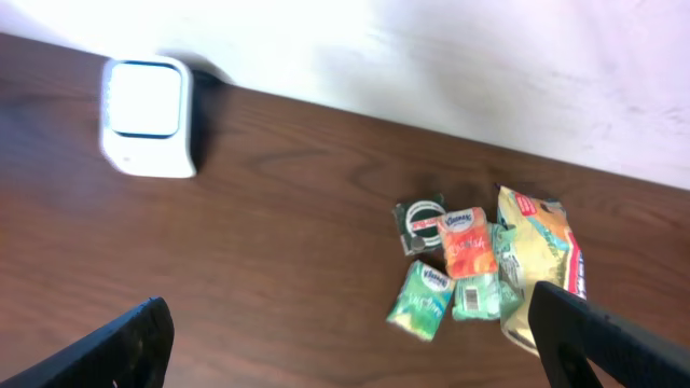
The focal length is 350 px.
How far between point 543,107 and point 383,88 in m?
0.187

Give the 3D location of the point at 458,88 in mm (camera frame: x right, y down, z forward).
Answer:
(133, -118, 398)

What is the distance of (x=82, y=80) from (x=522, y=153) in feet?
2.036

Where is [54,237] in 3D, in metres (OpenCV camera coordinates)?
(-0.335, 0.053, 0.404)

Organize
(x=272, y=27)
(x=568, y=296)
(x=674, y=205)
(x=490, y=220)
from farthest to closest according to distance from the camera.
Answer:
1. (x=674, y=205)
2. (x=490, y=220)
3. (x=272, y=27)
4. (x=568, y=296)

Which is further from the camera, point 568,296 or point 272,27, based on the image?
point 272,27

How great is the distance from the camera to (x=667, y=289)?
0.455 metres

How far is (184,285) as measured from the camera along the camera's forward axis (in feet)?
1.315

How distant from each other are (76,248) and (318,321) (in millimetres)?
294

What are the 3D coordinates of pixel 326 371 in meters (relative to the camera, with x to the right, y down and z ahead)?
(-0.017, 0.198, 0.386)

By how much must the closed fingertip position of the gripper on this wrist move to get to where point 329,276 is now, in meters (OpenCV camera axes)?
(-0.015, 0.066, 0.324)

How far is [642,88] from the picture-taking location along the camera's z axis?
348 millimetres

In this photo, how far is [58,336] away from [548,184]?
629 mm

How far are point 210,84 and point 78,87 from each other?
174 mm

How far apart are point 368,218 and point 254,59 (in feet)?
0.782

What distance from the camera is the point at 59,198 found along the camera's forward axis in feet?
1.373

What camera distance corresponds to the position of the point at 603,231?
1.556ft

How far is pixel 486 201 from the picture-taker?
0.472 metres

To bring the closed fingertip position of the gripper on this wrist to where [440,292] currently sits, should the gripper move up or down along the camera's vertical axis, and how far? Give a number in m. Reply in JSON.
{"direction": "down", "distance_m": 0.078}

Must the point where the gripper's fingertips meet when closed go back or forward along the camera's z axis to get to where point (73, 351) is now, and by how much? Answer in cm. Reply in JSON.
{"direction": "back", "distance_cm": 3.0}

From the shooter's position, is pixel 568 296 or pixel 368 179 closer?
pixel 568 296

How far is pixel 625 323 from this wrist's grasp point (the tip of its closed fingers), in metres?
0.062

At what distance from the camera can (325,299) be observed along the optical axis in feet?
1.346

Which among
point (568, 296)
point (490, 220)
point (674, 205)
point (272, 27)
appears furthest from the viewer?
point (674, 205)

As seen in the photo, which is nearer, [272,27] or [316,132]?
[272,27]

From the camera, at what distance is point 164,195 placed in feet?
1.416

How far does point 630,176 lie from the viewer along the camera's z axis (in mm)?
507
